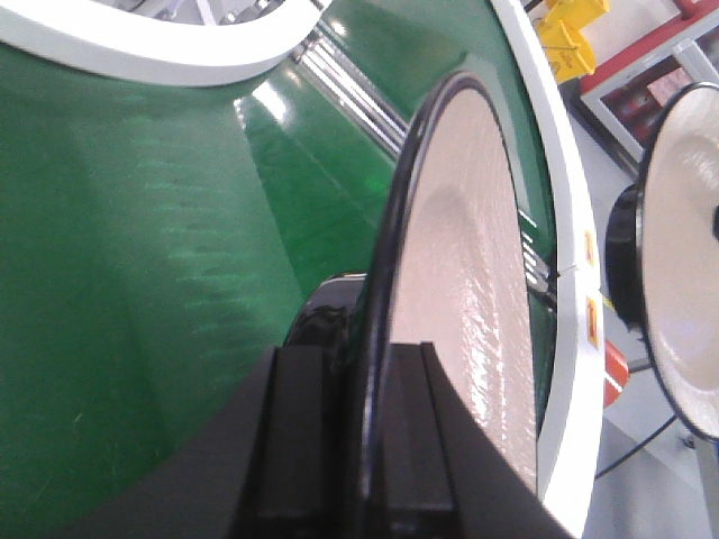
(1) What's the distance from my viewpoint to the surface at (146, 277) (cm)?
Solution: 40 centimeters
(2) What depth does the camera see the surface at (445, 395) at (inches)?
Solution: 4 inches
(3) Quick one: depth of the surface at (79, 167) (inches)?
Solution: 16 inches
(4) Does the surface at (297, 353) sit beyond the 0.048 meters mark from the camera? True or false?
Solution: True
